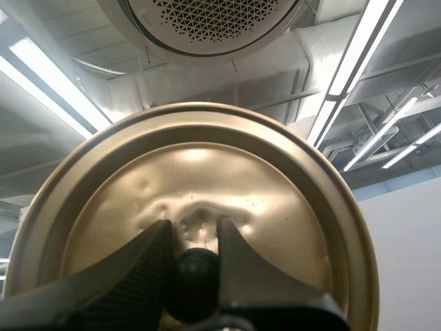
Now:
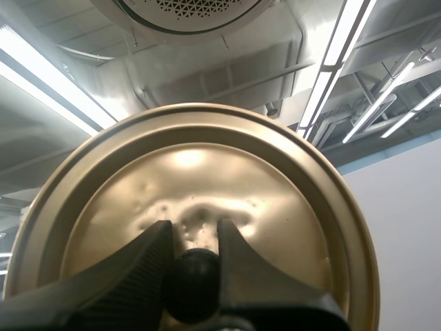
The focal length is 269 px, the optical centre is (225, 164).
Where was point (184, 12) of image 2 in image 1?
[197, 36]
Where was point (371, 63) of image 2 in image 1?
[374, 95]
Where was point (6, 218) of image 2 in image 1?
[3, 222]
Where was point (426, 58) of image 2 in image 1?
[428, 94]
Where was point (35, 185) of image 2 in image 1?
[34, 191]
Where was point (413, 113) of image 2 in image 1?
[415, 146]
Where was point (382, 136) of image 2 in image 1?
[384, 166]
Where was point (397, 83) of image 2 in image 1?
[399, 116]
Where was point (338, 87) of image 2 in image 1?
[342, 116]
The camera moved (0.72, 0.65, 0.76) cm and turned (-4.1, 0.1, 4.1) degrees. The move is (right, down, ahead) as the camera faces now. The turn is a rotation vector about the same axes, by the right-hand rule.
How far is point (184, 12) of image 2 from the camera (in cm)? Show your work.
Same point in image 1: (197, 36)
Lens distortion: small
Corrected for the turn = (197, 36) rotated by (4.1, -0.1, -4.1) degrees = (185, 14)
Parallax in y = 14 − 12 = 2 px, too small to triangulate
Depth by eye ≈ 133.8 cm
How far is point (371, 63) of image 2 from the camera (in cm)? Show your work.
Same point in image 1: (374, 95)
Lens distortion: small
Corrected for the turn = (374, 95) rotated by (4.1, -0.1, -4.1) degrees = (371, 63)
Parallax in x = 371 − 371 = 0 px, too small to triangulate
Depth by eye ≈ 253.5 cm
